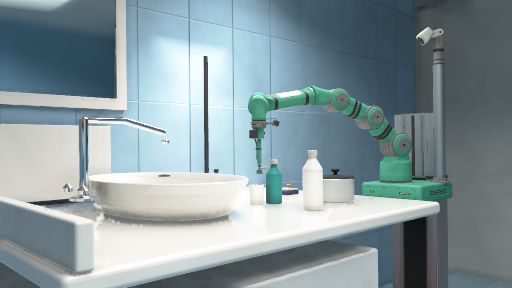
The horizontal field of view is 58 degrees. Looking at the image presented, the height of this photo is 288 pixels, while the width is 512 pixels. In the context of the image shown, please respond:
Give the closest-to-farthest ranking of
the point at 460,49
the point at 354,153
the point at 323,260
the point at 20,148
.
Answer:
the point at 323,260 → the point at 20,148 → the point at 354,153 → the point at 460,49

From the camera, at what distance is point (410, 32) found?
13.192ft

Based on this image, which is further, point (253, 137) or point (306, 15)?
point (306, 15)

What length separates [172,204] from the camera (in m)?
1.400

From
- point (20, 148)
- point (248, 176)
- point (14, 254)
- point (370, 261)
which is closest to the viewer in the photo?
point (14, 254)

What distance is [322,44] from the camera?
3178 millimetres

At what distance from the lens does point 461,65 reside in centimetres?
403.7

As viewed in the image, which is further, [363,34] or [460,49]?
[460,49]

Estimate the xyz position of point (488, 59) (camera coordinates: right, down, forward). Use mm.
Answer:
(1957, -711, 3874)

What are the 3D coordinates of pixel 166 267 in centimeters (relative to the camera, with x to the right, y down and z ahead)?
(-19.4, 26.8, 99.8)

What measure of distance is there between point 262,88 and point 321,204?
1.254 m

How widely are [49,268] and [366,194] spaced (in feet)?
5.233

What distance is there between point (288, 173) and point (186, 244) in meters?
1.846

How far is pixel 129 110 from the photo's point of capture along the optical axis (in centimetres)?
217.6

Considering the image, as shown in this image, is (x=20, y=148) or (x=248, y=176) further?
(x=248, y=176)

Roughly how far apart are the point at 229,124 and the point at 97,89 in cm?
79.0

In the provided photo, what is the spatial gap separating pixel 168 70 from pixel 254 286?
4.597ft

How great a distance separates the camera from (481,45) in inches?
154.10

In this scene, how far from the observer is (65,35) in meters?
1.958

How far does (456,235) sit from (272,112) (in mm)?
2313

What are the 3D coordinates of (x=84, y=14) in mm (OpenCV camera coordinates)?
(-751, -567, 2016)

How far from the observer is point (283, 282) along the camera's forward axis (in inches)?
51.21

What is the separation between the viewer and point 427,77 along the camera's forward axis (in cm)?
426.5
